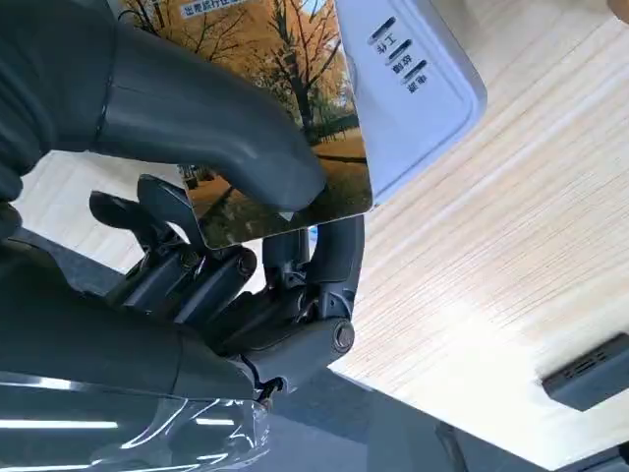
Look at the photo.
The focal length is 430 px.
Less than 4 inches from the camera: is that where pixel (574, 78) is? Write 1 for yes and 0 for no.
0

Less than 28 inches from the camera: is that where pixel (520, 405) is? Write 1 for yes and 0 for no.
1

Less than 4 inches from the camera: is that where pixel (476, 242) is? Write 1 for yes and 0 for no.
0

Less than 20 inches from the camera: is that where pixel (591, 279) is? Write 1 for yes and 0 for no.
1

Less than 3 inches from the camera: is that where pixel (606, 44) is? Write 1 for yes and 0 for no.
0

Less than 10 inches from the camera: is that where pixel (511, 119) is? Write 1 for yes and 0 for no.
1

